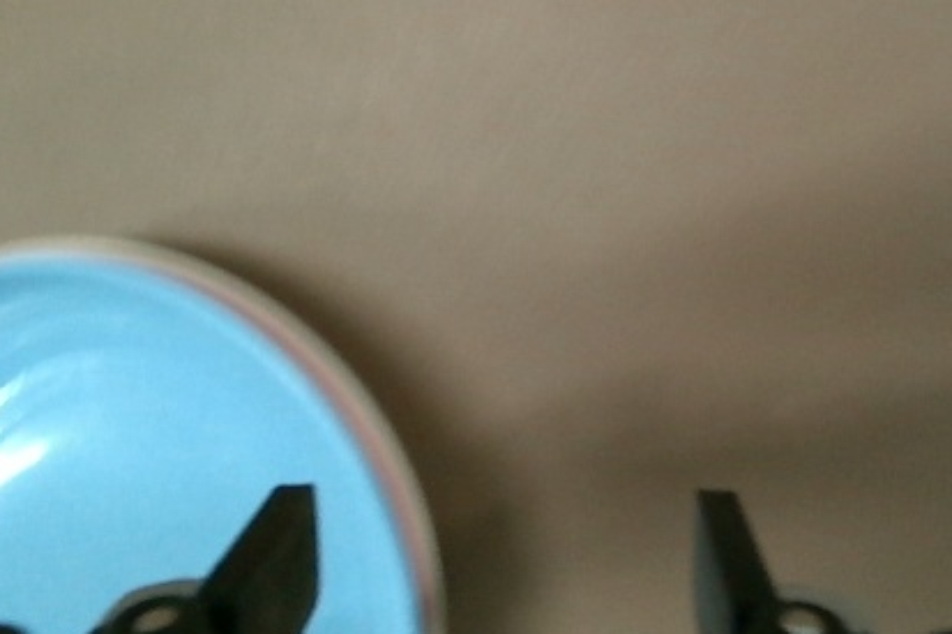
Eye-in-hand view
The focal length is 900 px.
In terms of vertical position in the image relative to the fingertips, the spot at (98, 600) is further down.
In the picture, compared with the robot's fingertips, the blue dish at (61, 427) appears higher.
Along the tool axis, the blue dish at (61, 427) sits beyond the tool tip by 101 mm.
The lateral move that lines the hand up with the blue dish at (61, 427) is 141 mm to the left.
